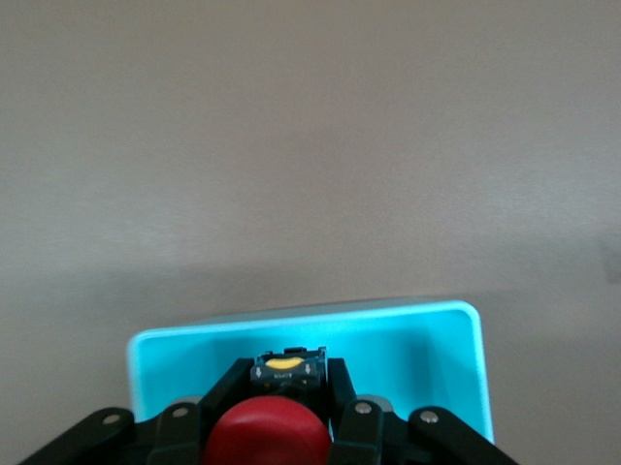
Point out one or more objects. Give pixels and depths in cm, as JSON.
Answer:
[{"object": "red button", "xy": [267, 435], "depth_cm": 10.3}]

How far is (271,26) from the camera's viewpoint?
22.7 centimetres

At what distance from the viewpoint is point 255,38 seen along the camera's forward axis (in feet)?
0.745

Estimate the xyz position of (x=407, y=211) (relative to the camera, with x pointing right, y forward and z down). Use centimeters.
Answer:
(5.4, 21.8, -1.5)

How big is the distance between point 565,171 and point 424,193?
80 millimetres

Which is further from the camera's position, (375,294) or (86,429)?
(375,294)

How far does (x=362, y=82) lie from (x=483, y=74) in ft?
0.230

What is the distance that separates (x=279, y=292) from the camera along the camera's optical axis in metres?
0.222

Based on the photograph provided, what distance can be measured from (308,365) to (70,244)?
0.596ft

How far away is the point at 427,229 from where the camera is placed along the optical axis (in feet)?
0.711

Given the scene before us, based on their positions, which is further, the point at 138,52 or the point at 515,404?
the point at 138,52

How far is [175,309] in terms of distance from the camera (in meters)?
0.226

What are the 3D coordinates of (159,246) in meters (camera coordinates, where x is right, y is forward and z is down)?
(-0.094, 0.228, 0.006)

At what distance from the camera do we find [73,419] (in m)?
0.229

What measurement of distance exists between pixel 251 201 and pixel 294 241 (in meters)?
0.035

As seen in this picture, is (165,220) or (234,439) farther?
(165,220)

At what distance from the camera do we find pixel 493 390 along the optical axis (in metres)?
0.211

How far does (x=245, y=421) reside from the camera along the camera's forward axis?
0.105 meters
